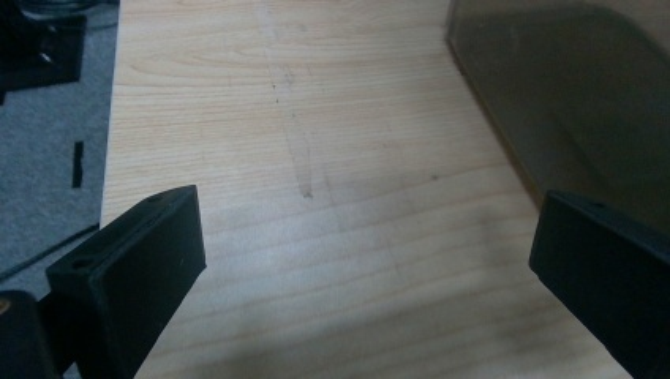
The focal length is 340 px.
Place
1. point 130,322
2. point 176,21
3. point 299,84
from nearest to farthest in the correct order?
point 130,322
point 299,84
point 176,21

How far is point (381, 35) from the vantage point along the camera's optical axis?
0.194 metres

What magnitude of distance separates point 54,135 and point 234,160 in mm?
1071

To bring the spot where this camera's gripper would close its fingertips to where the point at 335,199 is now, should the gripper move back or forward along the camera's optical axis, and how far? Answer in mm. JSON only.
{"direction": "forward", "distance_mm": 28}

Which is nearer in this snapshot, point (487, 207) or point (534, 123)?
point (487, 207)

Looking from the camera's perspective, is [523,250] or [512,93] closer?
[523,250]

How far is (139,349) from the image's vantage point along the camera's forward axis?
0.211ft

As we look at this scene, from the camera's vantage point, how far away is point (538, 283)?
5.01 inches

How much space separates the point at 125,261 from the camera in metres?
0.060

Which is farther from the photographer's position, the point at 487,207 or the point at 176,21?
the point at 176,21

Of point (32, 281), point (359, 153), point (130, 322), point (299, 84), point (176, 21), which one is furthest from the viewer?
point (32, 281)

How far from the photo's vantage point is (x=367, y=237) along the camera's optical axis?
134 millimetres

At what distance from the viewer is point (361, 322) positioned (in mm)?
118

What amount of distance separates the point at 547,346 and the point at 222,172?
13.9 cm

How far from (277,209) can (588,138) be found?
0.485 ft

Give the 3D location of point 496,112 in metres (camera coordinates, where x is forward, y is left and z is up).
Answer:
(0.167, -0.079, 0.038)

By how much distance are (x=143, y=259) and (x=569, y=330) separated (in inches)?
5.33

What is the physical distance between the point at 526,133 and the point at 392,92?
0.066m

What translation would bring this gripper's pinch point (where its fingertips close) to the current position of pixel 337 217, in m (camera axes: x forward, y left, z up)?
(0.024, 0.009, -0.003)

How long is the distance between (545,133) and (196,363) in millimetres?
174

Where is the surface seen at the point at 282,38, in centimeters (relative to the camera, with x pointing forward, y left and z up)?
(19.0, 3.0, 8.4)

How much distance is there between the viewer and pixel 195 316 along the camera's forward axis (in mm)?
117

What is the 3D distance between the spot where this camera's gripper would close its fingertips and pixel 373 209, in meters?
0.027

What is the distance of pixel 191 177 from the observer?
0.145 m

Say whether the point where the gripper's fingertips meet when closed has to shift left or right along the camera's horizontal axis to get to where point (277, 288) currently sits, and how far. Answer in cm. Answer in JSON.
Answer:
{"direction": "left", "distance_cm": 3.0}

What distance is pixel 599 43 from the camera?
7.69 inches

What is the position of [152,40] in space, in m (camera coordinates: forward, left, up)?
(0.188, 0.101, 0.083)
